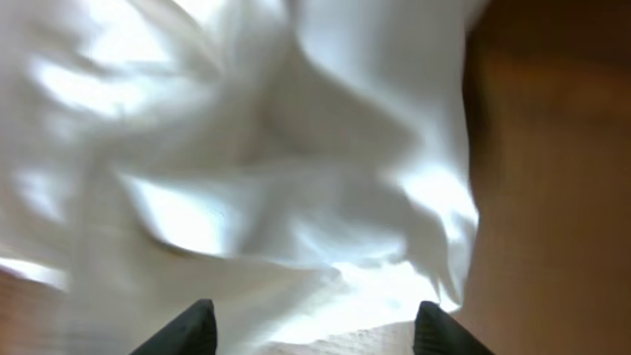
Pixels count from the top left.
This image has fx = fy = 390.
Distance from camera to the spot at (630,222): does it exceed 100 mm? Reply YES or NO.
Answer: YES
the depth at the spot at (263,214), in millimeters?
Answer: 194 mm
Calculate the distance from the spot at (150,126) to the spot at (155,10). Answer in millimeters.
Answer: 55 mm
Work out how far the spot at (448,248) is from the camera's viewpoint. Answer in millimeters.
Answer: 176 mm
